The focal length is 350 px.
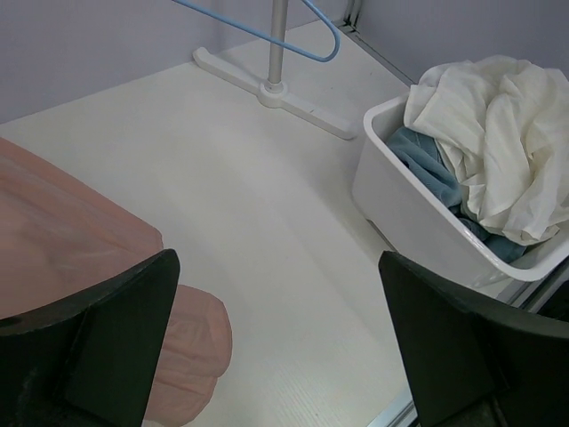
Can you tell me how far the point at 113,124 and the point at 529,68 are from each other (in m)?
0.672

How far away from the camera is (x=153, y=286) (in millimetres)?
121

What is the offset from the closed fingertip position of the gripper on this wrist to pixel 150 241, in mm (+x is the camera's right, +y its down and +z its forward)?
(-93, -2, 94)

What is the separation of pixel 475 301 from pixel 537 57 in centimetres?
74.7

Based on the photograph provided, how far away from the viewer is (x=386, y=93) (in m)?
0.743

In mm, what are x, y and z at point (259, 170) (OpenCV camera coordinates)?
(-46, -79, 594)

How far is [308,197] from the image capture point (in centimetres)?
57.8

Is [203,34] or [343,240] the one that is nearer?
[343,240]

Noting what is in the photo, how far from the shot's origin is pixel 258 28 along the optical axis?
765 millimetres

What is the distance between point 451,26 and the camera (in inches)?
28.56

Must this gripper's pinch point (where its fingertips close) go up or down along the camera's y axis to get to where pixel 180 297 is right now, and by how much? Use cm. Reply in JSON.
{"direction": "down", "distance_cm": 4.0}

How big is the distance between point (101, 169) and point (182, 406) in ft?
1.432

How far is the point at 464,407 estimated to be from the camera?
8.3 centimetres

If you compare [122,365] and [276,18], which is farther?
[276,18]

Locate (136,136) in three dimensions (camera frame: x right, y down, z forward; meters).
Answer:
(-0.260, -0.140, 0.601)

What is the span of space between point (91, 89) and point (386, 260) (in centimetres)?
67.8

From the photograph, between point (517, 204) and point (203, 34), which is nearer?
point (517, 204)

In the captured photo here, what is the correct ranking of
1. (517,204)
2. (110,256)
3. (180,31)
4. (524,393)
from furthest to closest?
(180,31)
(517,204)
(110,256)
(524,393)

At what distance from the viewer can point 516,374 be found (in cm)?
6.5

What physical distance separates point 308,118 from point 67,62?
42.5 centimetres

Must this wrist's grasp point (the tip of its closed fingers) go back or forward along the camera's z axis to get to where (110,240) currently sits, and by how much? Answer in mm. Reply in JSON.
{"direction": "forward", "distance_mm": 61}

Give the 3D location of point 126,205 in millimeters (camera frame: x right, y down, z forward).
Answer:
(-244, -18, 530)

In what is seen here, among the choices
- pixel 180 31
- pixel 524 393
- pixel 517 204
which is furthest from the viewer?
pixel 180 31

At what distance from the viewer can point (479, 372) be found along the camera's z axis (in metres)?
0.077

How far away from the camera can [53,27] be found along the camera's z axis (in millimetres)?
524

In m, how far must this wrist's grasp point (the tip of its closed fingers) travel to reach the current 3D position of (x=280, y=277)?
0.358

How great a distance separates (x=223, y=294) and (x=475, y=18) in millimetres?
713
